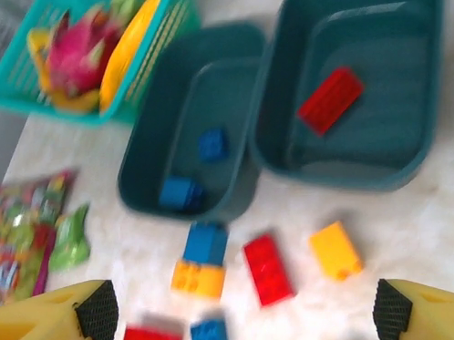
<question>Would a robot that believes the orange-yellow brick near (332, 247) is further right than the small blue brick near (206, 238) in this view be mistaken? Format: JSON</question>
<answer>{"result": "no"}</answer>
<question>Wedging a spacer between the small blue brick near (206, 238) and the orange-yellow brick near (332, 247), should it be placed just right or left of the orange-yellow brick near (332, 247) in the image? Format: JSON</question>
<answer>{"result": "left"}</answer>
